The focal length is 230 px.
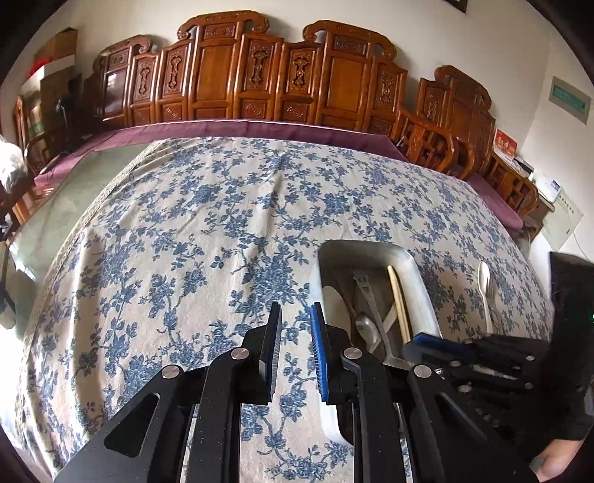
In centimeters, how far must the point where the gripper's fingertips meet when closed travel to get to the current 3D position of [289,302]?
12.6

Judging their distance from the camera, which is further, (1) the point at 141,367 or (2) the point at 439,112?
(2) the point at 439,112

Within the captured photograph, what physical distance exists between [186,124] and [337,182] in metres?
0.966

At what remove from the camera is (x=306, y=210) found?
0.370 m

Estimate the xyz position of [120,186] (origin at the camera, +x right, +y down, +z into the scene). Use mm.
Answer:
(-376, -142, 364)

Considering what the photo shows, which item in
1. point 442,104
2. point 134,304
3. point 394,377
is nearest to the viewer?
point 394,377

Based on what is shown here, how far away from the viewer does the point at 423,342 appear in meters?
0.150

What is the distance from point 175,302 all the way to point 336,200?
0.313 metres

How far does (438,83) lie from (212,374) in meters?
1.627

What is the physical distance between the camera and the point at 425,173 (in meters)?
0.593

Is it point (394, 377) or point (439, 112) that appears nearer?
point (394, 377)

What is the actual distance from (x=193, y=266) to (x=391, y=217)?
34.2 cm

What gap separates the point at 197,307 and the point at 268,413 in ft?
0.444

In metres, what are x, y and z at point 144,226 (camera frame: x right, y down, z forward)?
(-0.240, -0.042, 0.301)

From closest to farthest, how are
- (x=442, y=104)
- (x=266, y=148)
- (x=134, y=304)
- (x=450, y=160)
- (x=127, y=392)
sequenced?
(x=127, y=392), (x=134, y=304), (x=266, y=148), (x=450, y=160), (x=442, y=104)

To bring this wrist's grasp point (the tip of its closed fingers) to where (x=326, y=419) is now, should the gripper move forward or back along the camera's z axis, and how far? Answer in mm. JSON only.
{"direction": "forward", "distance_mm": 25}

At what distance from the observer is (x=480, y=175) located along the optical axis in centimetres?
115.7

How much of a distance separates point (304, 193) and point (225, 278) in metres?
0.221

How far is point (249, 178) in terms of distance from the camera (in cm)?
41.8

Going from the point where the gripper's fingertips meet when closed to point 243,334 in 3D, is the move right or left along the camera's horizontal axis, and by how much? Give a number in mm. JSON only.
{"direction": "left", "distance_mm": 55}

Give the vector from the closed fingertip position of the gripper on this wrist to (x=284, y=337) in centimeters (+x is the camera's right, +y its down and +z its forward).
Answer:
(-1.2, 5.3, 9.5)

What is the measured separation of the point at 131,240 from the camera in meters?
0.278

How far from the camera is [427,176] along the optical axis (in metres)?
0.583

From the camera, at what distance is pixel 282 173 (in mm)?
444

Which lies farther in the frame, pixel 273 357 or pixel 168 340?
pixel 168 340

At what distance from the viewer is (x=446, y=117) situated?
1015mm

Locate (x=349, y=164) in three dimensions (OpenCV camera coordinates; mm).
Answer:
(130, -216, 522)
